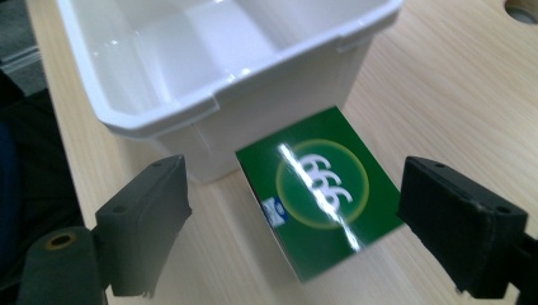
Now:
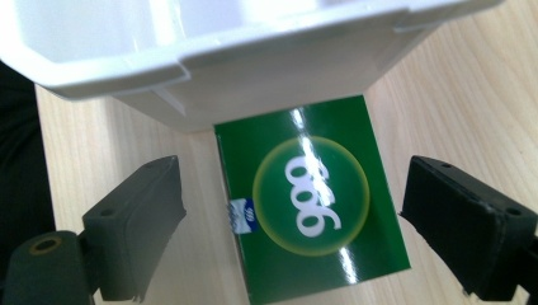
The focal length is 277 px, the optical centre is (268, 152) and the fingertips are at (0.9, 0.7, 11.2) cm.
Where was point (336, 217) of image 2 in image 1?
[347, 193]
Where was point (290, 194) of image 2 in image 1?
[307, 184]
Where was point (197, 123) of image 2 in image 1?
[218, 166]
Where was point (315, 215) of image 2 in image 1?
[330, 195]
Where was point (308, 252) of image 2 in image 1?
[334, 225]
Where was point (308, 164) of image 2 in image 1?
[314, 159]
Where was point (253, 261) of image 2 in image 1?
[292, 245]
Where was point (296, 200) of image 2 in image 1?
[312, 187]
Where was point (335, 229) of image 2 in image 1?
[348, 202]
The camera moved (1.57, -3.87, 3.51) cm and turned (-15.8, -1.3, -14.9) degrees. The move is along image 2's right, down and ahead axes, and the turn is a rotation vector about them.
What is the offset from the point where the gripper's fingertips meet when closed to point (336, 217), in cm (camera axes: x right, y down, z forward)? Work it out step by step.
Match in image 1: (347, 193)
Lens distortion: small
With the camera's turn undone = (347, 193) rotated by (15.8, 1.3, 14.9) degrees = (349, 137)
Shift in y = 137 − 217 = -80 px
Pixels from centre = 137 − 152 = -15 px
Depth = (focal length × move down − pixels from centre × move ahead) ÷ shift = (277 × (-3.87) − (-15) × 3.51) ÷ (-80) = (-1071.99 − (-52.65)) ÷ (-80) = -1019.34 ÷ (-80) = 12.7 cm
Right of the camera = (x − centre x) × depth ÷ focal length = (336 − 268) × 12.7 ÷ 277 = 3.1 cm
Down from the camera = (y − centre y) × depth ÷ focal length = (217 − 152) × 12.7 ÷ 277 = 3.0 cm
From the fingertips = (right, down, depth) − fingertips = (3.1, 3.0, 12.7) − (0.9, 0.7, 11.2) = (2.2, 2.3, 1.5) cm
If I closed now, would that point be between the fingertips? no
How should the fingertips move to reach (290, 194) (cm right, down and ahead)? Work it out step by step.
Match in image 1: (307, 184)
Lens distortion: small
With the camera's turn undone = (307, 184) rotated by (15.8, 1.3, 14.9) degrees = (314, 118)
Shift in y = 118 − 194 = -76 px
Pixels from centre = 118 − 152 = -34 px
Depth = (focal length × move down − pixels from centre × move ahead) ÷ shift = (277 × (-3.87) − (-34) × 3.51) ÷ (-76) = (-1071.99 − (-119.34)) ÷ (-76) = -952.65 ÷ (-76) = 12.5 cm
Right of the camera = (x − centre x) × depth ÷ focal length = (290 − 268) × 12.5 ÷ 277 = 1.0 cm
Down from the camera = (y − centre y) × depth ÷ focal length = (194 − 152) × 12.5 ÷ 277 = 1.9 cm
From the fingertips = (right, down, depth) − fingertips = (1.0, 1.9, 12.5) − (0.9, 0.7, 11.2) = (0.1, 1.2, 1.3) cm
If I closed now, would that point be between the fingertips? maybe
